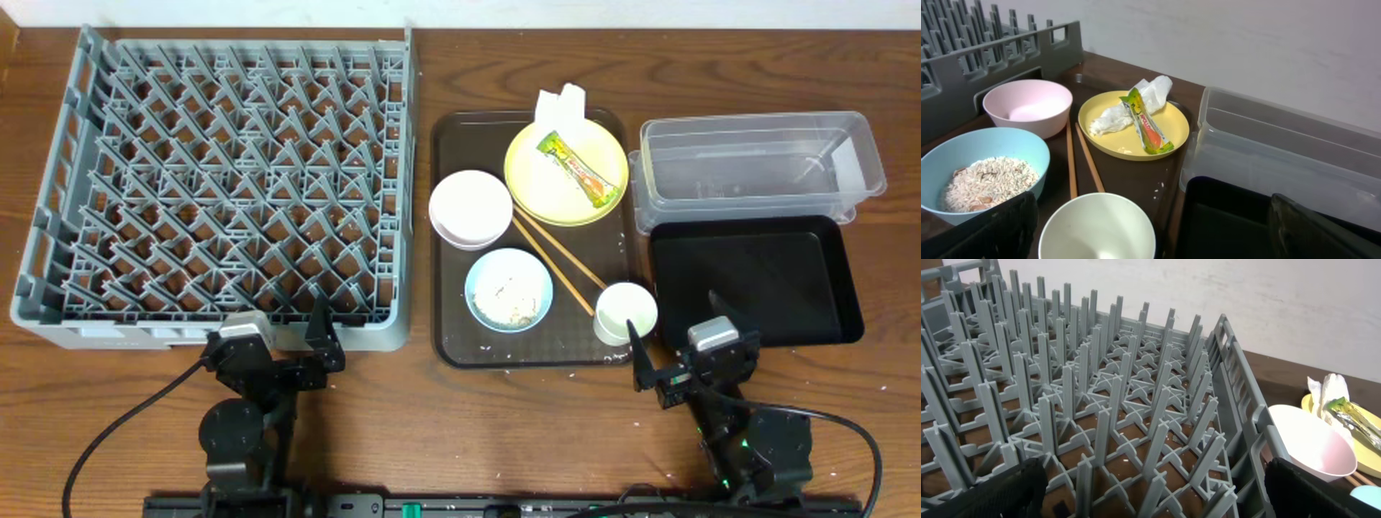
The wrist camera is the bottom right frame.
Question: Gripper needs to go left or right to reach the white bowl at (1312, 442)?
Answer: Right.

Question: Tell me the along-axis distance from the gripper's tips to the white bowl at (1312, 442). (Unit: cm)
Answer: About 19.9 cm.

